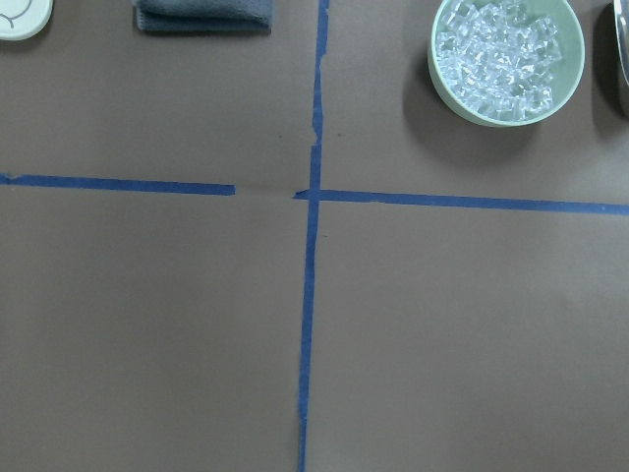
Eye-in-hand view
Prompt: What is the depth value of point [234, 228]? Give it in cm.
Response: about 40.9 centimeters

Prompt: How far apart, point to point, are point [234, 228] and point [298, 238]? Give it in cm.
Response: about 5.8 centimeters

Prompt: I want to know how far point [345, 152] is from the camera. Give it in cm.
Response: about 42.2 centimeters

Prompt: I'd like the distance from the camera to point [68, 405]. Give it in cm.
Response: about 38.9 centimeters

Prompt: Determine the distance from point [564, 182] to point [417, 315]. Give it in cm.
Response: about 19.4 centimeters

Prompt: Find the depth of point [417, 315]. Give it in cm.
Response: about 41.9 centimeters

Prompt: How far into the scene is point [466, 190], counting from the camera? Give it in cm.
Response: about 43.0 centimeters

